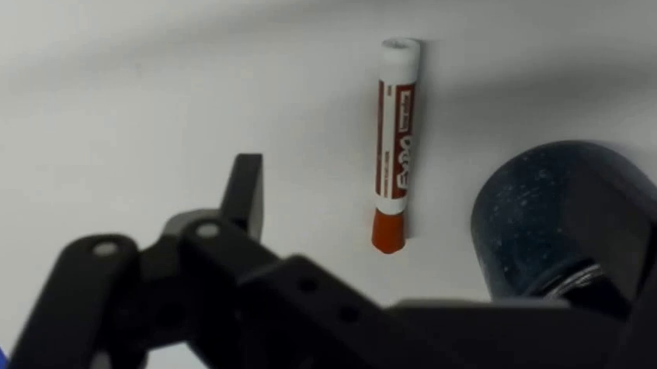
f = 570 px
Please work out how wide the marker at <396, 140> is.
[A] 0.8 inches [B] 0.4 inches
A
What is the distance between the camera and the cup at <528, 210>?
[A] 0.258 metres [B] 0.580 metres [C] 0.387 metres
A
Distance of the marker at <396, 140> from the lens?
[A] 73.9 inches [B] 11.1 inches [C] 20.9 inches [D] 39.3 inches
B
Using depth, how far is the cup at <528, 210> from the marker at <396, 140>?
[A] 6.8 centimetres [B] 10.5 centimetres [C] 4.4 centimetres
A
